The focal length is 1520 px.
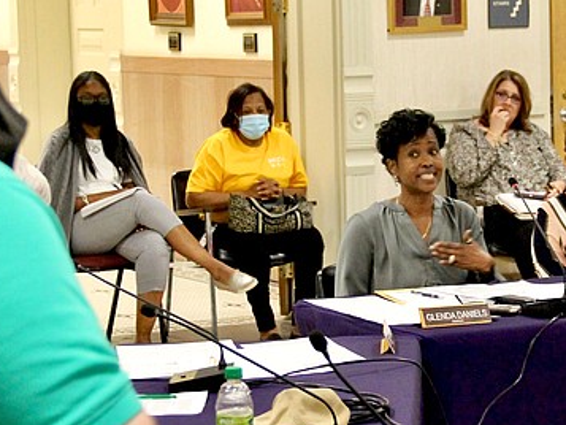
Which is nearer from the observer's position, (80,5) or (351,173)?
(351,173)

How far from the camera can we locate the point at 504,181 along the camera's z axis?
6.49m

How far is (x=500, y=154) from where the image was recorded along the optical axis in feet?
21.4

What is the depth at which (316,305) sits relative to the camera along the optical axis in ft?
12.5

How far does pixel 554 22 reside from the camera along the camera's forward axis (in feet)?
24.0

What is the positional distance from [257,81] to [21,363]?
7.29 m

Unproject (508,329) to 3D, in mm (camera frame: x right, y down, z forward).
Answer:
(514, 267, 3441)

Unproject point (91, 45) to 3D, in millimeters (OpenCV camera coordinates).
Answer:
(-1245, -1090, 10014)

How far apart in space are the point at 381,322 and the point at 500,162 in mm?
3106

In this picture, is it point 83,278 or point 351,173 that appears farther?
point 83,278

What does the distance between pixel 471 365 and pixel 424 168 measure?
1.23m

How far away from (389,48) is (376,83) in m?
0.18

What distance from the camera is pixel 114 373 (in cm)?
96

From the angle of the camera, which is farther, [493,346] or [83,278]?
[83,278]

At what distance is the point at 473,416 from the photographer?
3.41 m

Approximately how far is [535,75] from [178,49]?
2479mm

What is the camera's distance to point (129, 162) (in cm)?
635

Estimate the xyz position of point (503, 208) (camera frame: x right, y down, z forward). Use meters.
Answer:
(0.84, -0.02, 5.75)

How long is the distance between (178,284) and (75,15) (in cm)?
264

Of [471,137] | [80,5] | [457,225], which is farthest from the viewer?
[80,5]

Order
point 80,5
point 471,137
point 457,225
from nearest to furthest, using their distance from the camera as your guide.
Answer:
point 457,225
point 471,137
point 80,5

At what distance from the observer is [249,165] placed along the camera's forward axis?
21.4 ft

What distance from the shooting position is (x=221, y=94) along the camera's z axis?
8.53m
